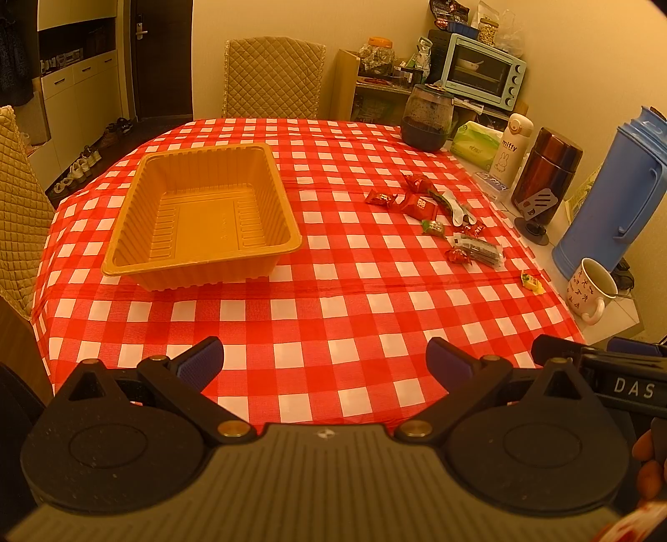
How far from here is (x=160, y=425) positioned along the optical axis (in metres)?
0.055

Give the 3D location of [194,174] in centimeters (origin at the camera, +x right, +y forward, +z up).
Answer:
(-21.3, 46.3, 14.5)

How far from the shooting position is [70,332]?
25.7 centimetres

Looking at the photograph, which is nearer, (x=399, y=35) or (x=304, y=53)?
(x=304, y=53)

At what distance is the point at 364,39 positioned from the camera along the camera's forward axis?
1.236 meters

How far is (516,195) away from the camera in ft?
1.950

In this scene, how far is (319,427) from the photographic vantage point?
0.061m

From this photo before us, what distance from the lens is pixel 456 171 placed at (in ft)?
2.131

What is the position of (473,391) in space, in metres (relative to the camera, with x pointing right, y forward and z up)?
(0.041, 0.073, -0.035)

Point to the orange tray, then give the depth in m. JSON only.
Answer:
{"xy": [200, 217], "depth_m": 0.425}

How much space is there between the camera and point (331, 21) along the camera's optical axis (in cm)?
116.4

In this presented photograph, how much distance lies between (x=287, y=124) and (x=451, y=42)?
3.035ft

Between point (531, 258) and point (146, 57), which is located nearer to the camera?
point (531, 258)

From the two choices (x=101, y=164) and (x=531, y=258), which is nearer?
(x=531, y=258)

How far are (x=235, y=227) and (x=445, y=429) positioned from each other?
0.399 metres

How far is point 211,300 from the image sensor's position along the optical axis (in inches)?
12.80

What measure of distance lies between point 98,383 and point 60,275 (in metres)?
0.378

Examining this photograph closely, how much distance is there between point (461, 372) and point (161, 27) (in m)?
3.457
